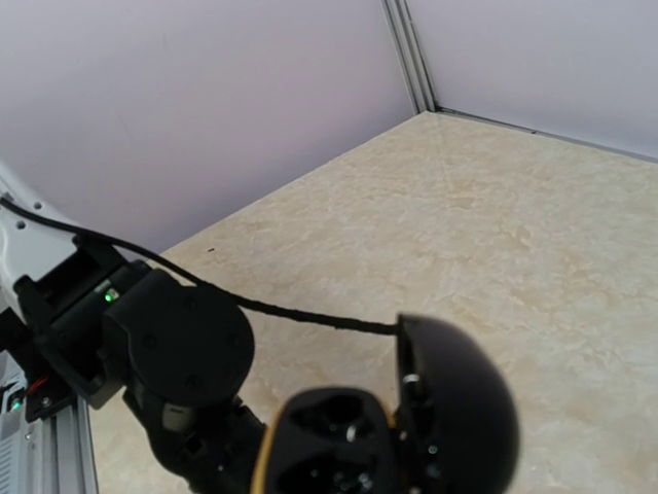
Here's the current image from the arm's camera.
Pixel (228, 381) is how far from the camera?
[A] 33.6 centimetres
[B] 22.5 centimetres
[B]
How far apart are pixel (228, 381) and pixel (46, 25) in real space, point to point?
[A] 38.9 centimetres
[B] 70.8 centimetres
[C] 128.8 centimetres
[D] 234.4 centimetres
[B]
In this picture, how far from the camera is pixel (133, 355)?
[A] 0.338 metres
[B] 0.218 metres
[B]
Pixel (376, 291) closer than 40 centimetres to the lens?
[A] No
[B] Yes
[A]
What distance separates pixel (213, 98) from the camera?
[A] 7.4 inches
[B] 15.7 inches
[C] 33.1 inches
[C]
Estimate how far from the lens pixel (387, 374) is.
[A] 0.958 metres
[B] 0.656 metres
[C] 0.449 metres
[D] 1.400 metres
[C]
